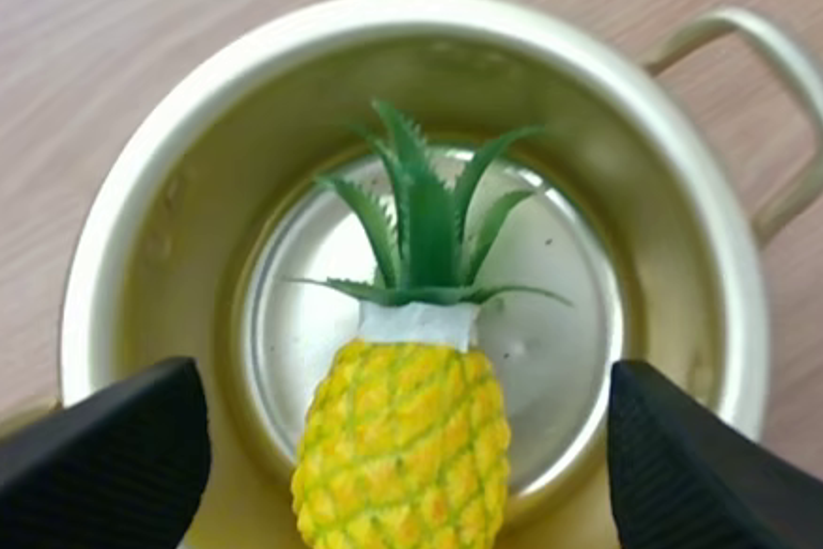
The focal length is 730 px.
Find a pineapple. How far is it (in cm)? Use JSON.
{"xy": [403, 467], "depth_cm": 16.4}
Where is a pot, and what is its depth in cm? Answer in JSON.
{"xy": [207, 213], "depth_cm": 20.4}
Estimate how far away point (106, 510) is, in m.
0.087
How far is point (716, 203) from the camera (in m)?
0.172
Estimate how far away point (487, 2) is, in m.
0.186
